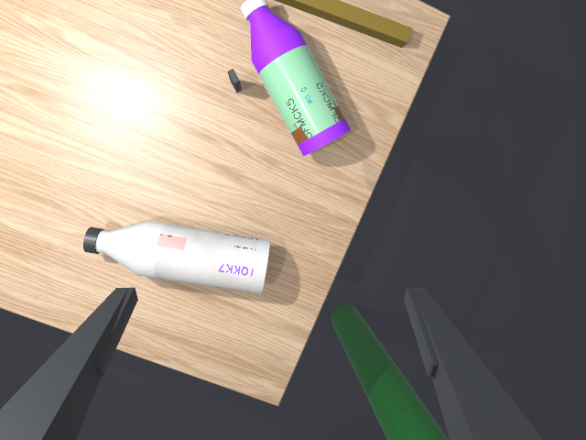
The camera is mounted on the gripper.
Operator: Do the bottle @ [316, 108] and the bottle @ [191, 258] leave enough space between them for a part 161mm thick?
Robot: no
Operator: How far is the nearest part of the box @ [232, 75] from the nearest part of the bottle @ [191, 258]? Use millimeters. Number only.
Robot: 170
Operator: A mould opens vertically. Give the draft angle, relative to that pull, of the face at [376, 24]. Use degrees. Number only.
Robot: 89
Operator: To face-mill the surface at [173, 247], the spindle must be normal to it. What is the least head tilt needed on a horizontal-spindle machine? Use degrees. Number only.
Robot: 67
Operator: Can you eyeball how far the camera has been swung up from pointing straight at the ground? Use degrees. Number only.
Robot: 9
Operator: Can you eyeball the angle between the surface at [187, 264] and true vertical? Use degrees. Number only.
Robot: 84
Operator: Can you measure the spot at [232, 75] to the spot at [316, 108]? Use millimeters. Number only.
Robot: 99
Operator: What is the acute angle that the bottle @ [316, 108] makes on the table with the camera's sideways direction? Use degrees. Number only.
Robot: 61
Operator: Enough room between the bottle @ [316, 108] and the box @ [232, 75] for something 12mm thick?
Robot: yes
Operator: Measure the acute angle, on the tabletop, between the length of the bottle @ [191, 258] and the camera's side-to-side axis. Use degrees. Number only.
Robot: 10
